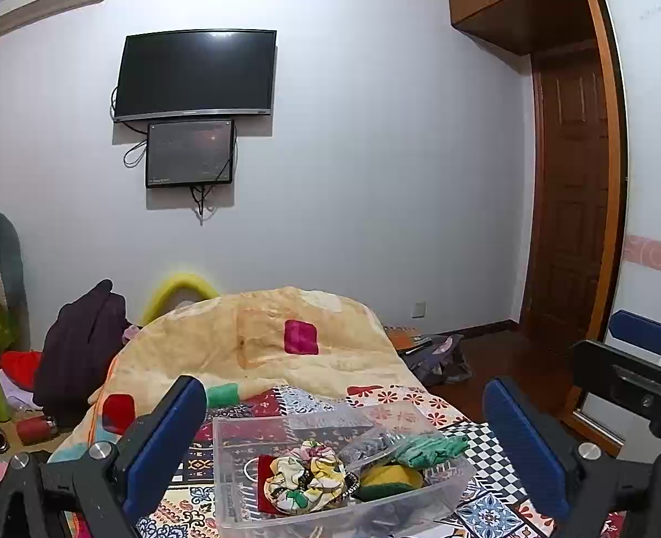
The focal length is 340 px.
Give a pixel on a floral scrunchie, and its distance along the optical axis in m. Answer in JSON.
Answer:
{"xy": [307, 478], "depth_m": 0.286}

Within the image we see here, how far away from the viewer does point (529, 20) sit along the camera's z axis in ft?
4.243

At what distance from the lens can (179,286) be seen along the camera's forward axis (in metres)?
1.438

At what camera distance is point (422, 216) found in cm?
180.2

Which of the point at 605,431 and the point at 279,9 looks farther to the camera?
the point at 279,9

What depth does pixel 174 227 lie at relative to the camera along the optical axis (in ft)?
4.630

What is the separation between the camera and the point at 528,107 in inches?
73.95

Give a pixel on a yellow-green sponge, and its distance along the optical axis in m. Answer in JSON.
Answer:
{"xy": [390, 478], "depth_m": 0.280}

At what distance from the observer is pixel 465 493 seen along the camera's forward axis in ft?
1.056

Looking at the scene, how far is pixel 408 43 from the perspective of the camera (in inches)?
61.26

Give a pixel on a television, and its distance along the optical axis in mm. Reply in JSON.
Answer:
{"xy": [195, 75], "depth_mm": 1217}

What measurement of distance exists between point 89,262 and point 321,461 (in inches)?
60.00

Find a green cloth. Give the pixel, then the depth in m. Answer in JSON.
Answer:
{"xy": [430, 448], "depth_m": 0.289}

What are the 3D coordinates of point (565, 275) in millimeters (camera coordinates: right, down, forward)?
(1457, 26, 1736)

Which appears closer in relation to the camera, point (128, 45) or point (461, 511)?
point (461, 511)

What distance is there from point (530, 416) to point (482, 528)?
319 millimetres

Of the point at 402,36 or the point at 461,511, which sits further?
the point at 402,36

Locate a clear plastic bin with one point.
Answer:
(340,483)

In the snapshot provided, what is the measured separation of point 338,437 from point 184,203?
131.1cm

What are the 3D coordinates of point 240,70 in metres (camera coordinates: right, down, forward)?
(-0.404, -0.879, 1.275)

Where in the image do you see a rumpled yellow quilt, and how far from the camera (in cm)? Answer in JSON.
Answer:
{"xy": [257, 333], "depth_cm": 76.6}

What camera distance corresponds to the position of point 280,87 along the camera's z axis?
1.421 metres

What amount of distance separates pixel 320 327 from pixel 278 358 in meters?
0.148
